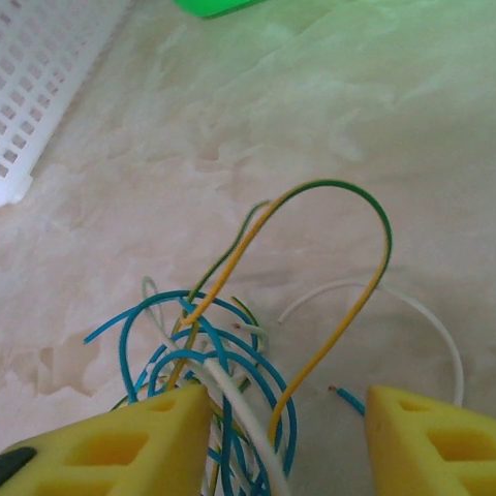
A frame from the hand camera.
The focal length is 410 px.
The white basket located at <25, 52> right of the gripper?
no
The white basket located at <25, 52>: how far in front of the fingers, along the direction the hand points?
~0.197 m
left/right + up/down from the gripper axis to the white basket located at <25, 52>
left by 0.154 m, up by 0.076 m
